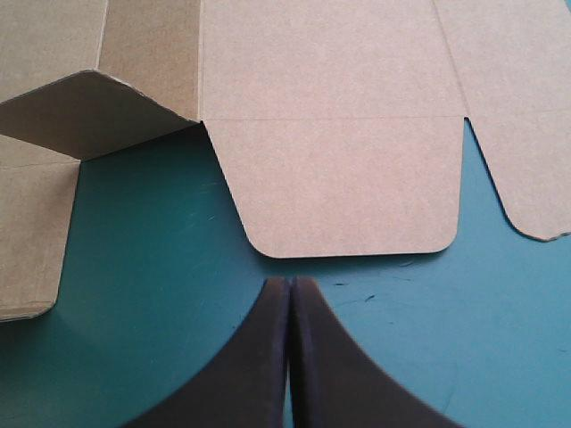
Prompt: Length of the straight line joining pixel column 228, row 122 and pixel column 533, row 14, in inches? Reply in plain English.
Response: The direct distance between pixel column 228, row 122 and pixel column 533, row 14 works out to 9.7 in.

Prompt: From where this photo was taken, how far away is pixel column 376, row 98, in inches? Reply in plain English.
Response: The estimated depth of pixel column 376, row 98 from the camera is 12.5 in.

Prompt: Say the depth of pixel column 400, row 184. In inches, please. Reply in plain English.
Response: Looking through the camera, pixel column 400, row 184 is about 11.2 in away.

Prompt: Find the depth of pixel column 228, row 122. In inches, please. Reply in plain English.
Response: From the lens, pixel column 228, row 122 is about 12.4 in away.

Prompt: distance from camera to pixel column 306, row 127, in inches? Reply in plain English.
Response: The range from the camera to pixel column 306, row 127 is 12.2 in.

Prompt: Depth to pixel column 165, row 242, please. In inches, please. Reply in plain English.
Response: From the viewpoint of this photo, pixel column 165, row 242 is 10.9 in away.

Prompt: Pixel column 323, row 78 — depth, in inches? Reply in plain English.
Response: Judging by eye, pixel column 323, row 78 is 13.0 in from the camera.

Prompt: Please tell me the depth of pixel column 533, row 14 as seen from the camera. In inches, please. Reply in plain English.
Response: The depth at pixel column 533, row 14 is 13.3 in.

